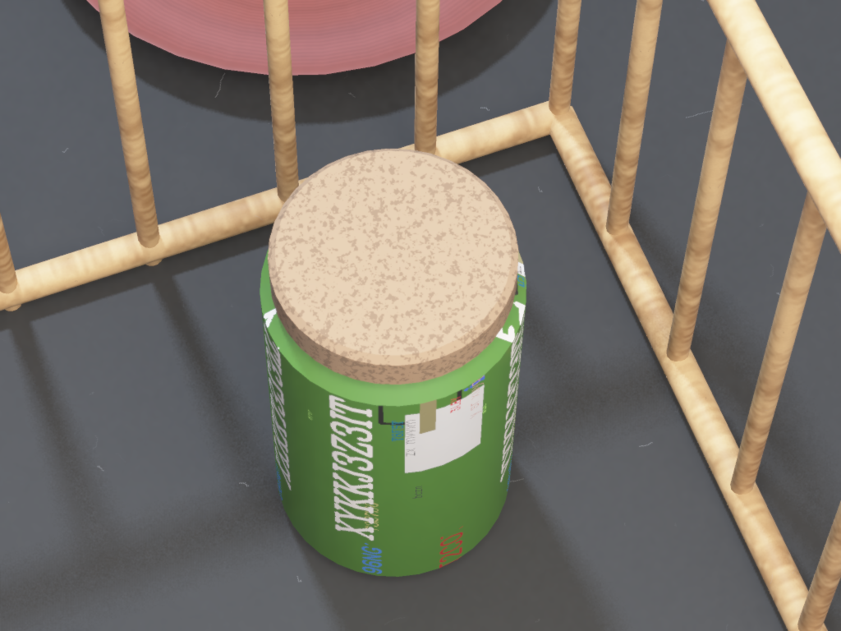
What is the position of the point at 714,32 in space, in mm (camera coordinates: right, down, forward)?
(103, -99, 924)

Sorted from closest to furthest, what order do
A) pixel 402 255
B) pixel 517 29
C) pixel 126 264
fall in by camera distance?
pixel 402 255
pixel 126 264
pixel 517 29

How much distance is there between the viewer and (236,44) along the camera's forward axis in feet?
2.956

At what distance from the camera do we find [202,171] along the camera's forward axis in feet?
2.933

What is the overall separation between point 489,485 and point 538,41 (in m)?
0.197

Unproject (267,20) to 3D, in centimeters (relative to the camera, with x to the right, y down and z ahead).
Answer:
(-4.6, -8.8, 78.4)

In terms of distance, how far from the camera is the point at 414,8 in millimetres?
912

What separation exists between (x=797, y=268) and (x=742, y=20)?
0.068m

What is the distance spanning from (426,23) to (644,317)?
12.3cm

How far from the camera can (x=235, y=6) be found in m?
0.917

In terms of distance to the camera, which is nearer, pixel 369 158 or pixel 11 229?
pixel 369 158

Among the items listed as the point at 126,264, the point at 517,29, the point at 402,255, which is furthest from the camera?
the point at 517,29

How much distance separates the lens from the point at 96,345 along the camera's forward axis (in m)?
0.862

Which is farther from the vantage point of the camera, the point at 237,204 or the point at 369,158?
the point at 237,204

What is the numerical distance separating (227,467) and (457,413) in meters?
0.135

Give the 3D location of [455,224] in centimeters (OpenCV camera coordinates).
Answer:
(1.0, -2.5, 71.8)

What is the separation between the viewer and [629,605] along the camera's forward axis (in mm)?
819

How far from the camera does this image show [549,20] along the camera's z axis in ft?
3.036

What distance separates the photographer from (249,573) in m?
0.823

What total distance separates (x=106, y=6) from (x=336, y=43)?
0.167 meters

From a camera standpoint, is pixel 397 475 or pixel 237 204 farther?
pixel 237 204

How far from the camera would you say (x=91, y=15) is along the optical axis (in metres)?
0.925

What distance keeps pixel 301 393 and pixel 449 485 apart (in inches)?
2.49
